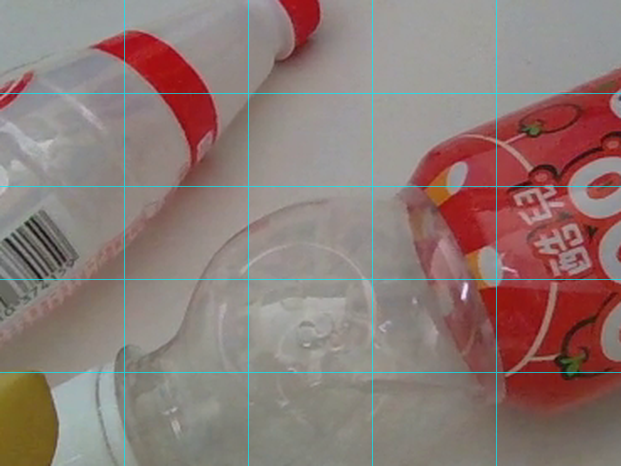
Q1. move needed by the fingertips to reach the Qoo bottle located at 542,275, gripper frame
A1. 0.029m to the right, then 0.003m up, then 0.028m forward

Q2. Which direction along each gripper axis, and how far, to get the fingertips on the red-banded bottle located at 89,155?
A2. 0.072m to the left, then 0.002m up, then 0.078m forward

